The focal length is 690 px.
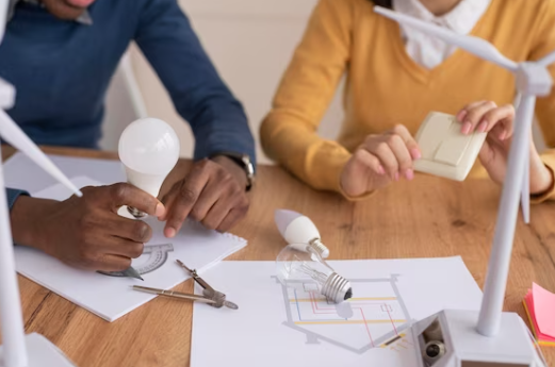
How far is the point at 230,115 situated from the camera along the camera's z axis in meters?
1.37

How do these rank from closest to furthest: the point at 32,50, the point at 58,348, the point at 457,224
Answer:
the point at 58,348, the point at 457,224, the point at 32,50

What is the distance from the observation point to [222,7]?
286cm

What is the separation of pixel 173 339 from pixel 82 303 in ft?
0.46

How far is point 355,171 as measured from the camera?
3.67ft

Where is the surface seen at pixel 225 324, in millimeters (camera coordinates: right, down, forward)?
(-62, 169, 822)

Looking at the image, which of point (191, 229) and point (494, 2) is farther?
point (494, 2)

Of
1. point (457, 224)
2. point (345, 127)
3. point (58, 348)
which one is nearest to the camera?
point (58, 348)

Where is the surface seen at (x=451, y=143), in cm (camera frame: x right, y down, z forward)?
(25, -6, 102)

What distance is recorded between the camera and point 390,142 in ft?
3.50

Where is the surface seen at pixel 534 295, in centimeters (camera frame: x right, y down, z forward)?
(32, 14, 88)

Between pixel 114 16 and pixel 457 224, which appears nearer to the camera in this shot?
pixel 457 224

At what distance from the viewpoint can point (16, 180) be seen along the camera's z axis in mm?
1192

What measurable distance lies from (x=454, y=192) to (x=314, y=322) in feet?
1.62

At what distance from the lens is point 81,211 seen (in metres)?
0.92

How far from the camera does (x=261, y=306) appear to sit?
2.82 ft

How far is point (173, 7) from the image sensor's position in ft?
4.99

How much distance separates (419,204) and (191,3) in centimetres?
196

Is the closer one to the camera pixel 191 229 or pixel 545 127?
pixel 191 229

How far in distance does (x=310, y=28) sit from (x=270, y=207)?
532 millimetres

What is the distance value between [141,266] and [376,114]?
2.51ft

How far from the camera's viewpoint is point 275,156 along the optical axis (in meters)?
1.35

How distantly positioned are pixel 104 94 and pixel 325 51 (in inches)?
21.9
